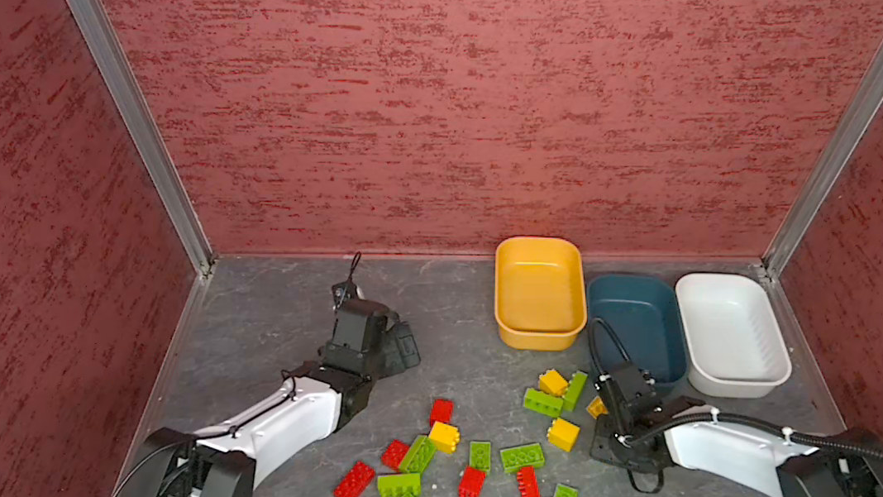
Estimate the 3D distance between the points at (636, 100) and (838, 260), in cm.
47.8
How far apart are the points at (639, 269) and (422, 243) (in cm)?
45.5
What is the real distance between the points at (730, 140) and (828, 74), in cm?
16.9
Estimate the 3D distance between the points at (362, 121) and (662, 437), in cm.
70.5
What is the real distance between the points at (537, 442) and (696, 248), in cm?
59.8
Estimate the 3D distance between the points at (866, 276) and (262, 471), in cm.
99.7
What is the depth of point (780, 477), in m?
0.504
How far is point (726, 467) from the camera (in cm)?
61.0
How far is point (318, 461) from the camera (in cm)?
95.2
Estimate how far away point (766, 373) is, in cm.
106.6
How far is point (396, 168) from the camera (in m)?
1.096
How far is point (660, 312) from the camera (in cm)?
113.7
